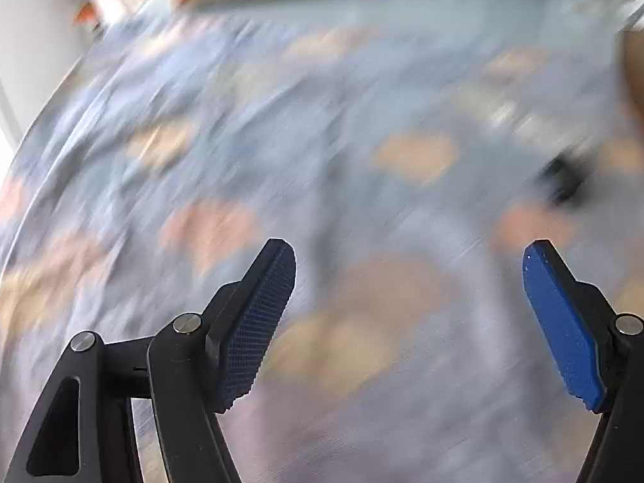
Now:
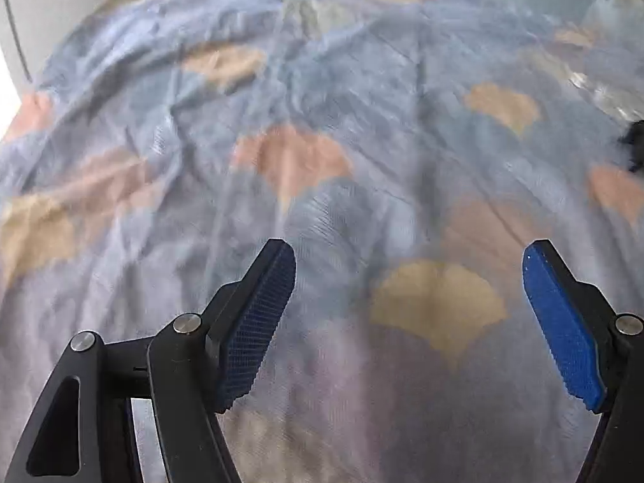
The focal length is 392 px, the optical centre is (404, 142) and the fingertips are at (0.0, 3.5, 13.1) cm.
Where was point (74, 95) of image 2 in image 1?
[41, 182]
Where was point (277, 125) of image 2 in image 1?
[200, 200]
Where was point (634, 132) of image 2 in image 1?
[558, 164]
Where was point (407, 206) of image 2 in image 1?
[303, 271]
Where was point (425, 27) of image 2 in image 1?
[344, 82]
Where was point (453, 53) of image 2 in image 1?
[370, 107]
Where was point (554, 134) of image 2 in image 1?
[465, 179]
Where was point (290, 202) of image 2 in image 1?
[203, 274]
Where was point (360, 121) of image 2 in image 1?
[271, 189]
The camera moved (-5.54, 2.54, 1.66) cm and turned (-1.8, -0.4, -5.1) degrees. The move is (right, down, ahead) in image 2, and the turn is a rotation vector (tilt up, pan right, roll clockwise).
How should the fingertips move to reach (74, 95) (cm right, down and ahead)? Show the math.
Match in image 1: (41, 182)
Lens distortion: too large to triangulate
Estimated depth ≈ 15.8 cm
Right of the camera ≈ -18.2 cm
Down from the camera ≈ -2.6 cm
From the fingertips = (right, down, depth) − fingertips = (-18.2, -2.6, 15.8) − (0.0, 3.5, 13.1) = (-18.2, -6.1, 2.7) cm
Would closing now pinch that exact spot? no
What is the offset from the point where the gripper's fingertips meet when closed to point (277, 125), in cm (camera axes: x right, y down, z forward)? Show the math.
Match in image 1: (200, 200)
Lens distortion: too large to triangulate
Estimated depth ≈ 18.3 cm
Right of the camera ≈ -6.2 cm
Down from the camera ≈ -0.8 cm
From the fingertips = (right, down, depth) − fingertips = (-6.2, -0.8, 18.3) − (0.0, 3.5, 13.1) = (-6.2, -4.3, 5.2) cm
Would closing now pinch that exact spot? no
